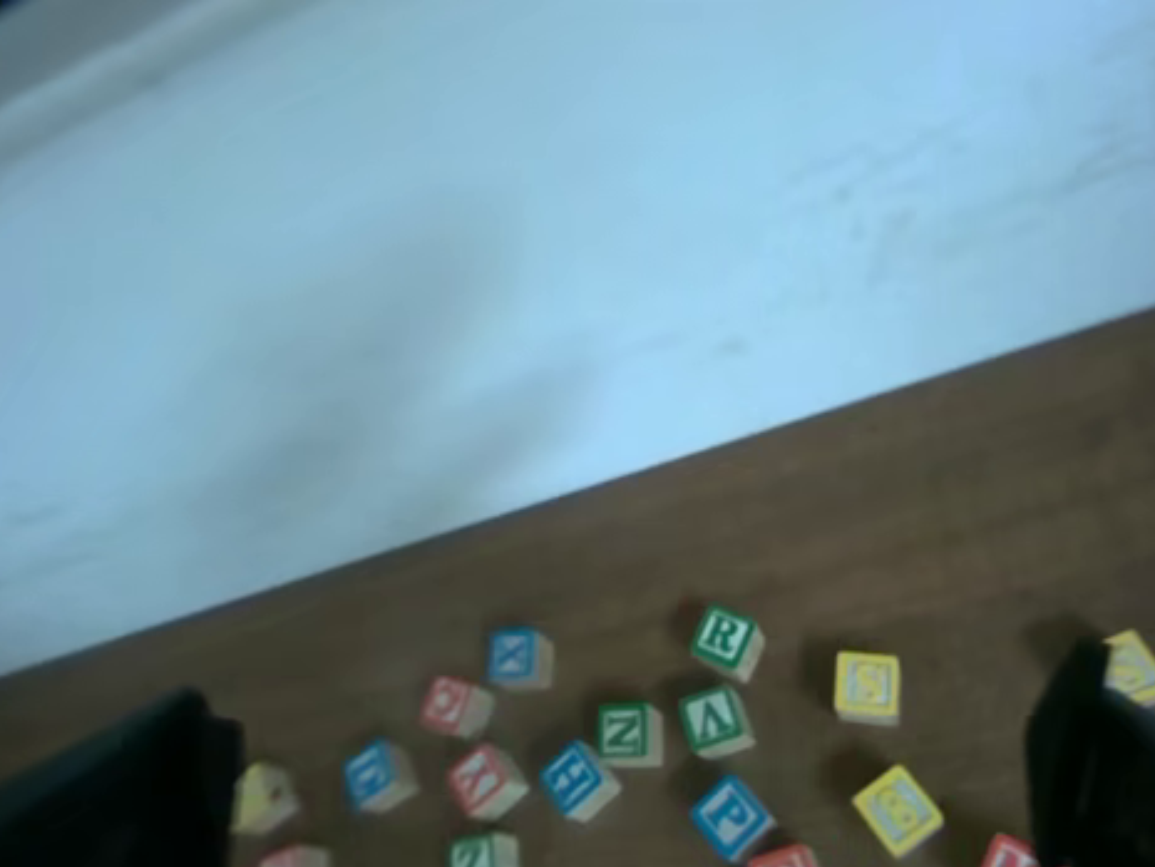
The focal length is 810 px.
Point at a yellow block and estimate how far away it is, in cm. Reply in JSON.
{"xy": [865, 671], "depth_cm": 42.4}
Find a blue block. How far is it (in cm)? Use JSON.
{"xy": [733, 821], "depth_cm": 41.4}
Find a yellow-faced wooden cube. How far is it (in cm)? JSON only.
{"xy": [900, 811], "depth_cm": 39.0}
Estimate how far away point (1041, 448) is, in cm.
47.7
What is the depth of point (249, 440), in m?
0.487
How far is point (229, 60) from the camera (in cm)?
30.1
